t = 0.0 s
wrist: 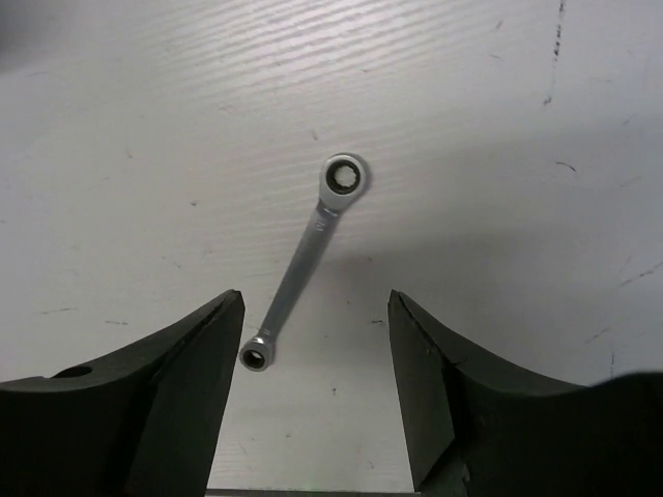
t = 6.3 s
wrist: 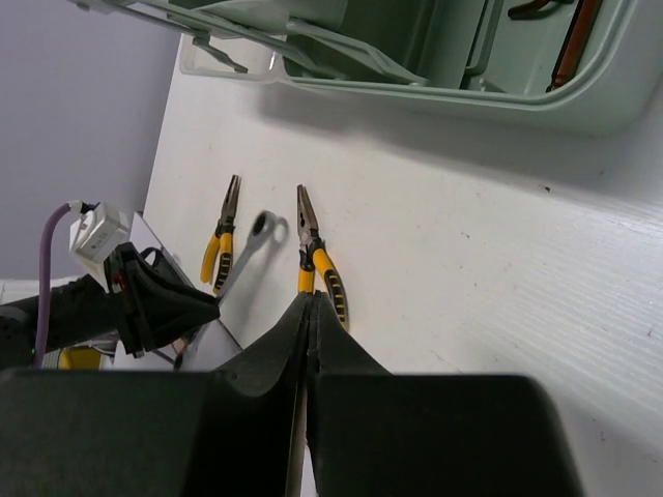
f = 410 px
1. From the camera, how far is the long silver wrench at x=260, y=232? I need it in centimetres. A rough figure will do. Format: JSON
{"estimate_cm": 50}
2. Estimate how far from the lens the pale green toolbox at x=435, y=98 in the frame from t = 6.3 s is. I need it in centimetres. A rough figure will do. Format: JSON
{"estimate_cm": 19}
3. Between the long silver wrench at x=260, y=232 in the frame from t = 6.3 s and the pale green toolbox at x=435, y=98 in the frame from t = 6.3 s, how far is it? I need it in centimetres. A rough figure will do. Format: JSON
{"estimate_cm": 34}
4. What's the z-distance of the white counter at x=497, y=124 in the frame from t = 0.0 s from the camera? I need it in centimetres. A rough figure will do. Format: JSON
{"estimate_cm": 17}
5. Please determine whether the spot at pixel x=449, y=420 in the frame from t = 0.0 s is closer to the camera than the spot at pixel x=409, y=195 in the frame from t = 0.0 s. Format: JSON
{"estimate": true}
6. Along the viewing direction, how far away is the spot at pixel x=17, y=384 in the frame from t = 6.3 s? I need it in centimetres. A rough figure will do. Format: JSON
{"estimate_cm": 3}
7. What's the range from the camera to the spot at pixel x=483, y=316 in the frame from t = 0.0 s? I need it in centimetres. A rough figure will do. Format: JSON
{"estimate_cm": 21}
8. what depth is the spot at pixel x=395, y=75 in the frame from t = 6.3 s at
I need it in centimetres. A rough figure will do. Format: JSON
{"estimate_cm": 23}
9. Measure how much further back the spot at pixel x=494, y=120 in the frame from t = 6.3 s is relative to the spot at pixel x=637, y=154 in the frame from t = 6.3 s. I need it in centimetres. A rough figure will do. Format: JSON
{"estimate_cm": 5}
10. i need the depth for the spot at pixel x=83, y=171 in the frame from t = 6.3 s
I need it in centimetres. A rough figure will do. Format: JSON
{"estimate_cm": 80}
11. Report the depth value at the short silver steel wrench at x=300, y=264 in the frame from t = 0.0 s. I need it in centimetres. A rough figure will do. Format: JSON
{"estimate_cm": 21}
